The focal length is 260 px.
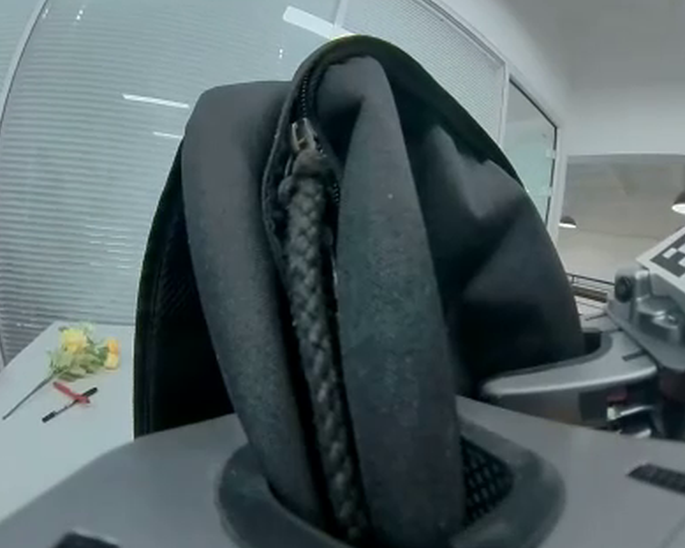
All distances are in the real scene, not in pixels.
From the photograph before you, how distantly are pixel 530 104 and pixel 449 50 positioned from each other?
3.129 feet

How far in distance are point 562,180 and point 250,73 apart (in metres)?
2.420

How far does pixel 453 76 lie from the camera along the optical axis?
107.0cm

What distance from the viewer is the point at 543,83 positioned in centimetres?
138.0

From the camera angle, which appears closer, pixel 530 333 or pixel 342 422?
pixel 342 422

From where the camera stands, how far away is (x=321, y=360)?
72 mm

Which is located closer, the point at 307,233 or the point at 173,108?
the point at 307,233

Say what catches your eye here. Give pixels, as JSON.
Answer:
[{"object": "braided cord", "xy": [314, 323]}]

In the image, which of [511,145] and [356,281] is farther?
[511,145]

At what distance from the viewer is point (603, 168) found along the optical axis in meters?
1.674

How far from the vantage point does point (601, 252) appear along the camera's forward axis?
2.839 meters

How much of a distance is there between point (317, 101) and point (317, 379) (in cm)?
9.2

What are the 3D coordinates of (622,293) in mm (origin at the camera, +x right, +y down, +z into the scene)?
(210, 18, 138)

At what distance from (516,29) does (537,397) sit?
7.640 ft

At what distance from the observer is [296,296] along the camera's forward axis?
0.247 feet

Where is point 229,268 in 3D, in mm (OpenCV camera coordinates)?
(-32, -1, 75)

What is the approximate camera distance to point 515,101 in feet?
4.501

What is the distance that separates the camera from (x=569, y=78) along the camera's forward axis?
1557mm
